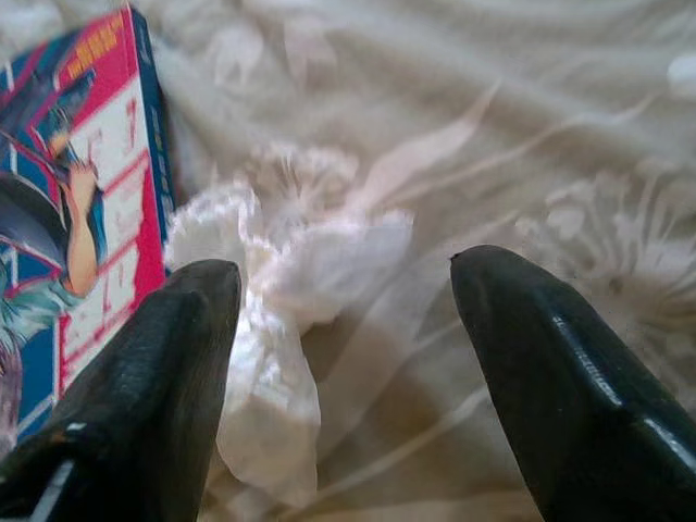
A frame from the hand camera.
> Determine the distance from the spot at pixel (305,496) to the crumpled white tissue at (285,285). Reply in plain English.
It's about 6.1cm.
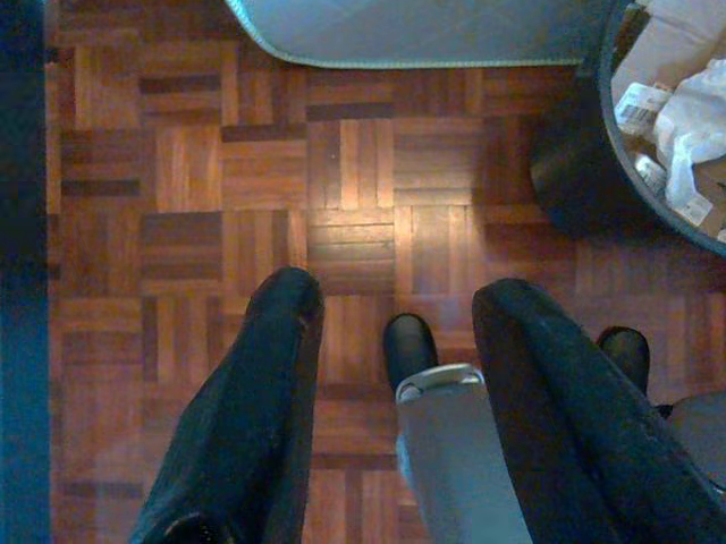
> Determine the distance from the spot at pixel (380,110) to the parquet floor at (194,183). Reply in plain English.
It's about 29.1cm.
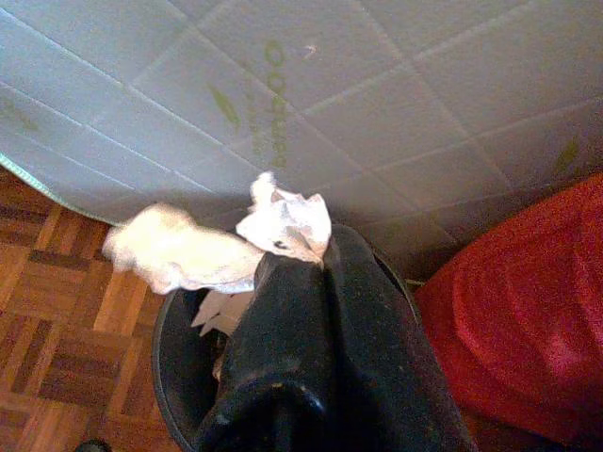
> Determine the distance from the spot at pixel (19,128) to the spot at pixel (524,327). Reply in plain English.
It's about 57.7cm.
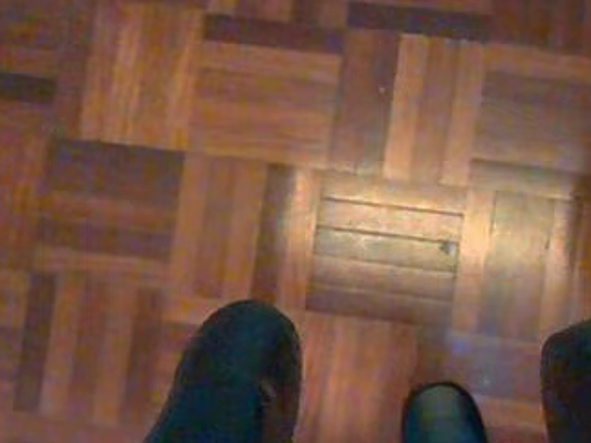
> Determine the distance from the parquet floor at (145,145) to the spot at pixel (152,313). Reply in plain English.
It's about 15.0cm.
